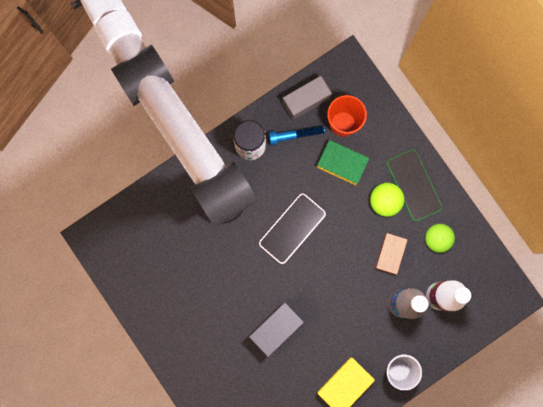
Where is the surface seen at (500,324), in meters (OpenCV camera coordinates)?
(0.489, 0.259, 1.925)

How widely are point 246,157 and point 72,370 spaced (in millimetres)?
1227

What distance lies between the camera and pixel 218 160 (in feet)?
4.846

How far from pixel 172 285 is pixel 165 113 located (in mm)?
537

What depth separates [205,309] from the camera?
192.6 centimetres

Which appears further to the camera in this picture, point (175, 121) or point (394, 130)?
point (394, 130)

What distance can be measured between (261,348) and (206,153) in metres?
0.551

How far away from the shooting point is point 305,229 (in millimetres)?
1938

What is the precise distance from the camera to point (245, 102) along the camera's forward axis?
2909 millimetres

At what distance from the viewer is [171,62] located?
9.590 feet

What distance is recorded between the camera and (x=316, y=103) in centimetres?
193.7

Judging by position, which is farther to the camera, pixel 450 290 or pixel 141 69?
pixel 450 290

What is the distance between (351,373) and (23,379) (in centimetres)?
133.8

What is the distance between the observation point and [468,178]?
2.884 metres

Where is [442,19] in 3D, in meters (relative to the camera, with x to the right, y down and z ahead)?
(0.440, -0.473, 2.318)

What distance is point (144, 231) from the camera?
6.378ft

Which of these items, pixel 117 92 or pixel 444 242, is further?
pixel 117 92
